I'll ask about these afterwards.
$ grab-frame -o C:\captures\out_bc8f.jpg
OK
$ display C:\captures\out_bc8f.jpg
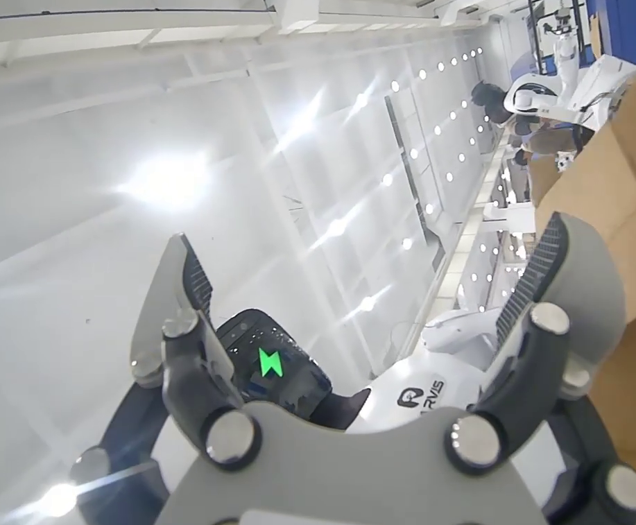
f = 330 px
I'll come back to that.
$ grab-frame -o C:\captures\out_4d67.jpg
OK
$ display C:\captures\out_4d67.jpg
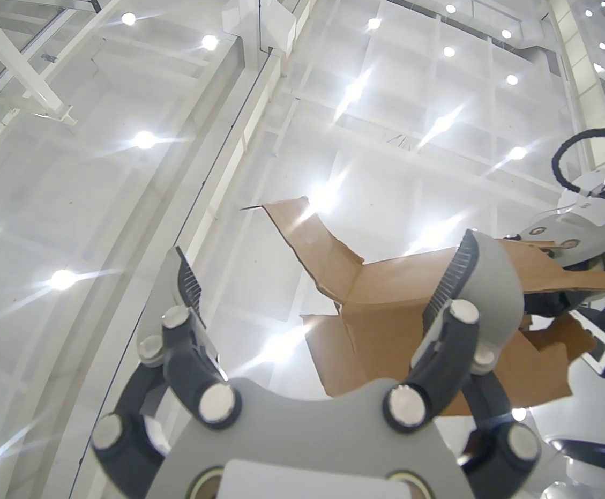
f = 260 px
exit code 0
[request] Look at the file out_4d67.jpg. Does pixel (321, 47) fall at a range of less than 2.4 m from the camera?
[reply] No
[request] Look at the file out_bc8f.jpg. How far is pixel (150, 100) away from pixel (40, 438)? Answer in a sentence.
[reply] distance from pixel (150, 100) to pixel (40, 438) is roughly 3.55 m
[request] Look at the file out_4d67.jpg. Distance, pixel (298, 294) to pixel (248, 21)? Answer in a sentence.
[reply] The straight-line distance between pixel (298, 294) and pixel (248, 21) is 4.43 m.
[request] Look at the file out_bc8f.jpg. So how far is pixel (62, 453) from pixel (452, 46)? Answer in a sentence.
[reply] The vector from pixel (62, 453) to pixel (452, 46) has a length of 9.66 m.
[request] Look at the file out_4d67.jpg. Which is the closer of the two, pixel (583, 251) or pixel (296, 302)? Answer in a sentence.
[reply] Between pixel (583, 251) and pixel (296, 302), the lens is nearest to pixel (583, 251).
